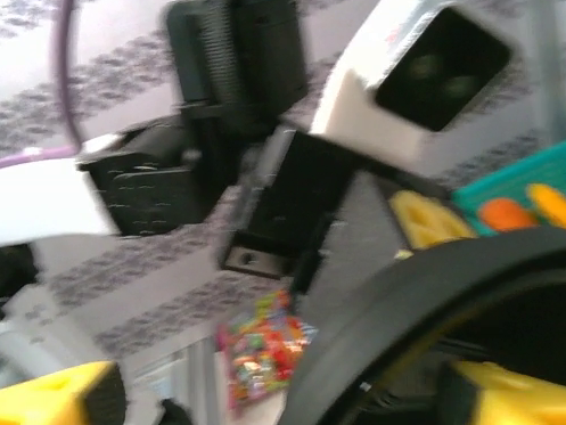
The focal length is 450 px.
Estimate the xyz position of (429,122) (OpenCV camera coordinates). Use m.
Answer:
(0.057, -0.035, 0.175)

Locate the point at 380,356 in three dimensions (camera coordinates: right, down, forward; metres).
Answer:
(0.014, 0.021, 0.064)

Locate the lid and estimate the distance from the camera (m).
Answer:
(428, 325), 0.065 m

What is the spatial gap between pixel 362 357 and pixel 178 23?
20.3cm

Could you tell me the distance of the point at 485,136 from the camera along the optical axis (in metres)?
0.800

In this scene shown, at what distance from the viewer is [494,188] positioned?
71.2cm

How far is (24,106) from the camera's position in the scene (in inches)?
25.04

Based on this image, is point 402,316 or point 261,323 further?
point 261,323

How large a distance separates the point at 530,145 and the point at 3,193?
2.748 ft

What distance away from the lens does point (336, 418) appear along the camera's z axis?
68 millimetres

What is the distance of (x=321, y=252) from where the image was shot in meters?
0.174

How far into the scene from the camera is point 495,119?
79.2cm

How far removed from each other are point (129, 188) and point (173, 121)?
0.185ft

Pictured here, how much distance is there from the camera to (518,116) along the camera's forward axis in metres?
0.799

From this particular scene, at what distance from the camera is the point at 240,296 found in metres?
0.816

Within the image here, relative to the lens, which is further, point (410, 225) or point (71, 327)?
point (71, 327)

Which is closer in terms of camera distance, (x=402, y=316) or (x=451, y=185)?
(x=402, y=316)

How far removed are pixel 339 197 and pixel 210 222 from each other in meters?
0.594
